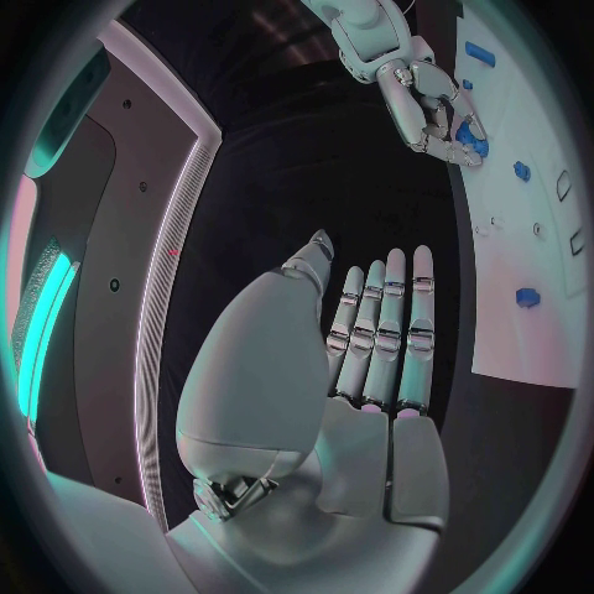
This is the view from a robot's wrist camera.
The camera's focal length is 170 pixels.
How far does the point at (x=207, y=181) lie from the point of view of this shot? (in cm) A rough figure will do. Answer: I'd estimate 124 cm.
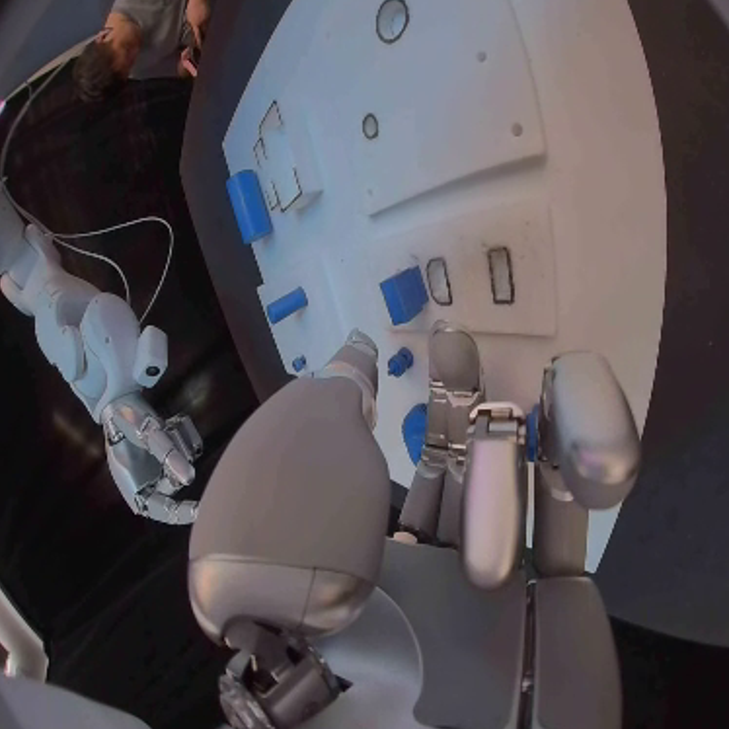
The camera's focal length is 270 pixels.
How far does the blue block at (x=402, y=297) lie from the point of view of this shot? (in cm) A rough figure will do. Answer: I'd estimate 13 cm.
